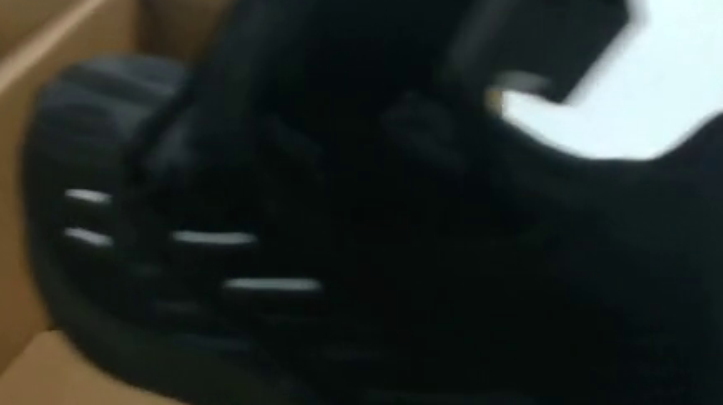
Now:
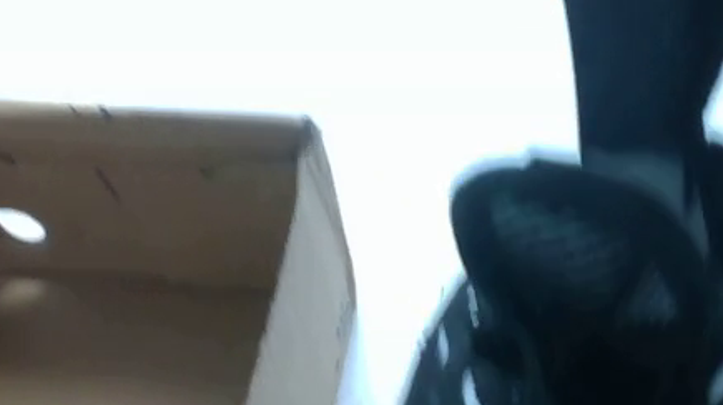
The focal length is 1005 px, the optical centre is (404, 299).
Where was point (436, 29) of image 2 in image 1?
[651, 23]
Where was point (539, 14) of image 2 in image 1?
out of view
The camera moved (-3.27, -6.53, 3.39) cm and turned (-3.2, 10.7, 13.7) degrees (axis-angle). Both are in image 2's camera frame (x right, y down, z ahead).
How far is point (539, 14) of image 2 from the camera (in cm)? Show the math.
In image 1: out of view, so can't triangulate
Depth by eye: about 61.8 cm
